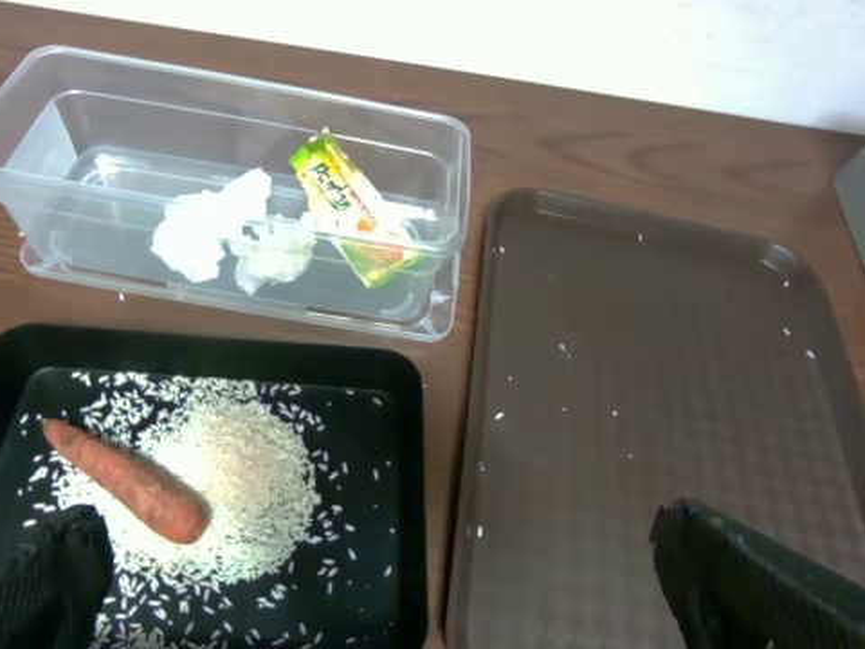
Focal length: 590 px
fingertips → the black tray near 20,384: 36.8 centimetres
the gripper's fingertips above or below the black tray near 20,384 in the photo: below
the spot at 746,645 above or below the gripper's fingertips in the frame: below
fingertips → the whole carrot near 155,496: 27.6 centimetres
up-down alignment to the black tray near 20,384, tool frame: down: 13.0 centimetres
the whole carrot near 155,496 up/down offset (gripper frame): down: 16.2 centimetres
